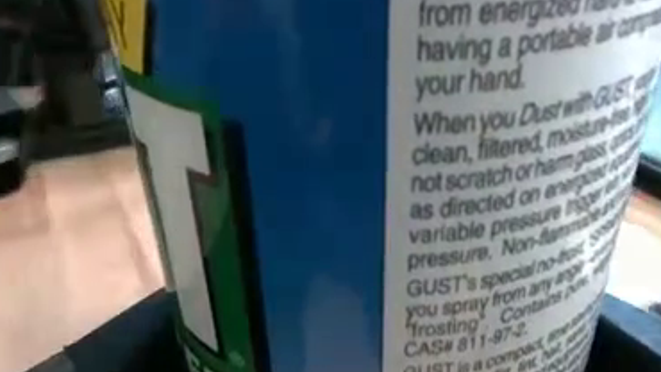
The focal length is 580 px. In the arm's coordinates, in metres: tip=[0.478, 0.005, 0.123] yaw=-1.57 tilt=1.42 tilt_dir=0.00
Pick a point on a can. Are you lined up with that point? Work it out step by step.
Can: at (386, 154)
Where the gripper would land if lowered straight down: below the image
Error right in the image: about -0.007 m
Error up in the image: about -0.040 m (measured parallel to the ground, though from here the point appears above the landing spot)
Image right, in the arm's axes = (cos(yaw), sin(yaw)) = (cos(-1.57), sin(-1.57)) = (0.001, -1.000)
Image up, in the arm's axes = (-sin(yaw), cos(yaw)) = (1.000, 0.001)
Move = error right * image right + error up * image up = -0.007 * (0.001, -1.000) + (-0.040) * (1.000, 0.001) = (-0.040, 0.007) m
Goal = tip + move = (0.478, 0.005) + (-0.040, 0.007) = (0.438, 0.012) m
Length of the move = sqrt((-0.040)^2 + 0.007^2) = 0.041 m
Lined up (within 0.02 m)? 0.041 >= 0.02, so no
